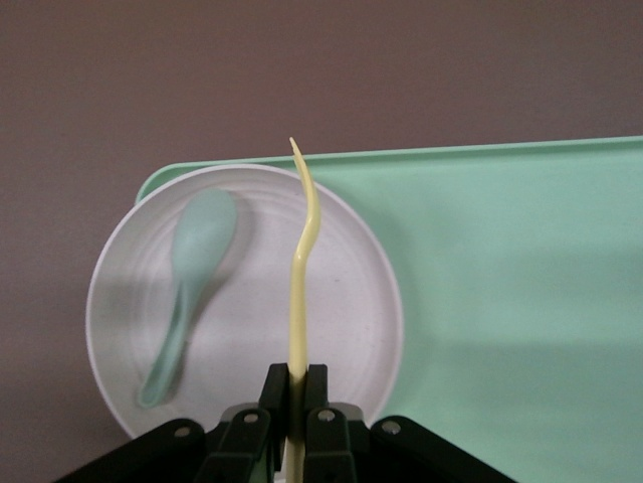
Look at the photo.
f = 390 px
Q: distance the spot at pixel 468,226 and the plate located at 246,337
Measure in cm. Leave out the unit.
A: 16.3
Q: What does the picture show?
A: A black gripper holds a thin, pale yellow utensil above a whitish plate with a green spoon on it, next to a mint green tray on a brown surface.
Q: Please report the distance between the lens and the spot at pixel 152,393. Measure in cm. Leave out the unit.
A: 25.3
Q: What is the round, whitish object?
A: It is a plate.
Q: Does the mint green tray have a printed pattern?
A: No, the tray is a plain mint green.
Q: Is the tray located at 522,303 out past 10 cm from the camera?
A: Yes.
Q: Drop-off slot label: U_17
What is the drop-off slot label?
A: The drop-off slot label is U_17.
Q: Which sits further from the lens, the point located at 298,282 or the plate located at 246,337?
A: plate
